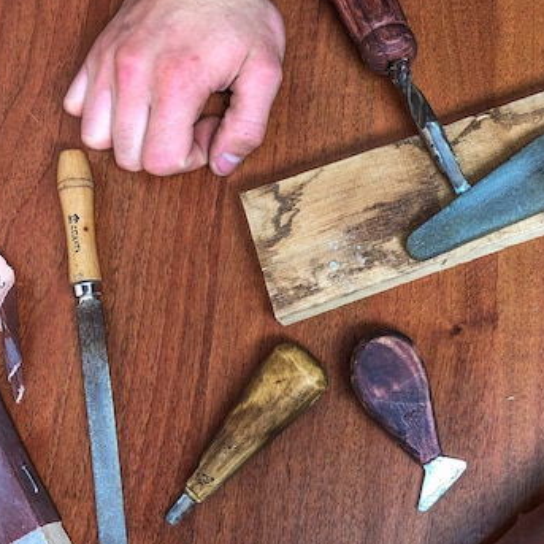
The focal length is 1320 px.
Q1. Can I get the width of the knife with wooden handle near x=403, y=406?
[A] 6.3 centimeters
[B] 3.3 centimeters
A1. [B]

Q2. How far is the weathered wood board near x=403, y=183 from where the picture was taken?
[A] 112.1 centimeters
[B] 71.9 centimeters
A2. [B]

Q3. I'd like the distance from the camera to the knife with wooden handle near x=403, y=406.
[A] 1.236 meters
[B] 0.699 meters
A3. [B]

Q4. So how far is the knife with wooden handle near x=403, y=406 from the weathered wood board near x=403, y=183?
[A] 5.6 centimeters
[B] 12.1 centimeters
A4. [B]

